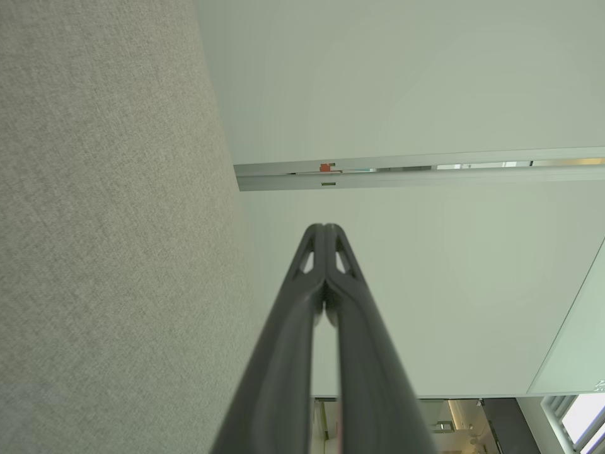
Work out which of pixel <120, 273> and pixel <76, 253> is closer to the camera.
pixel <76, 253>

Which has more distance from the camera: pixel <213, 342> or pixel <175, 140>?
pixel <213, 342>

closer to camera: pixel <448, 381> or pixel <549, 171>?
pixel <549, 171>

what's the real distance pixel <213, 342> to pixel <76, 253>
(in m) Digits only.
0.199

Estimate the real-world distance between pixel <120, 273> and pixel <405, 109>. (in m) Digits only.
0.634

